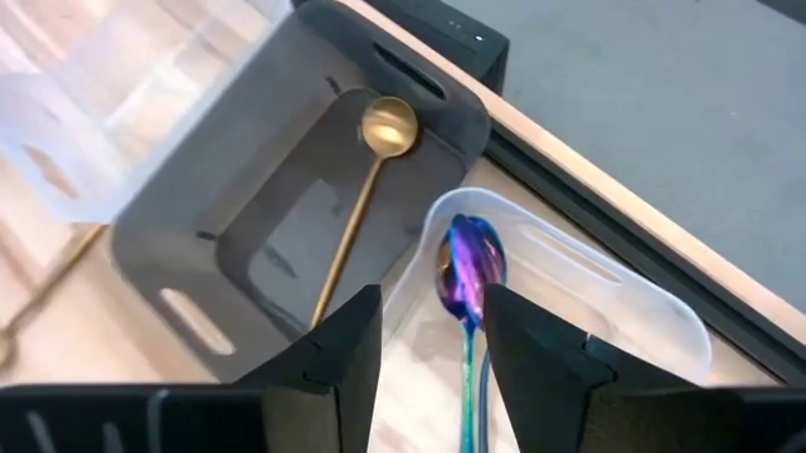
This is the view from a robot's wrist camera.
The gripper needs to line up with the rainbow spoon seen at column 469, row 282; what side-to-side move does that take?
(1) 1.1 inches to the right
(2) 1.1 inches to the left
(1) 1.1 inches to the right
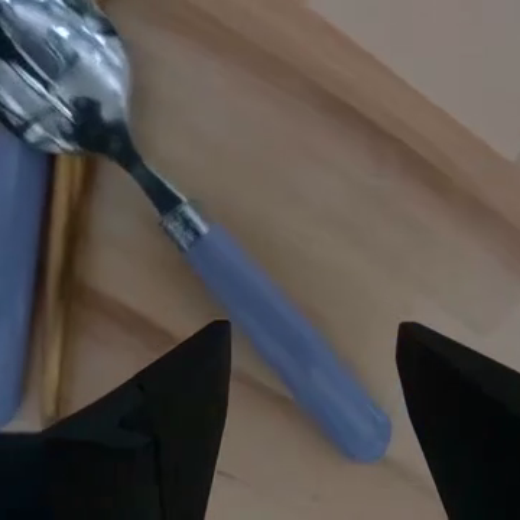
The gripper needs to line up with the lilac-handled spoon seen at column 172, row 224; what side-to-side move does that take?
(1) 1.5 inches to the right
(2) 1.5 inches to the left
(2) 1.5 inches to the left
